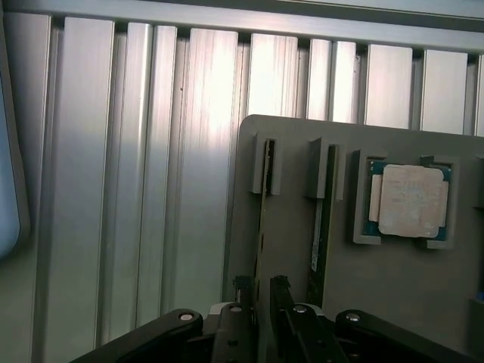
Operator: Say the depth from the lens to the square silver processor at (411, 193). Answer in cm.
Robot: 18
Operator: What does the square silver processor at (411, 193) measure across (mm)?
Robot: 48
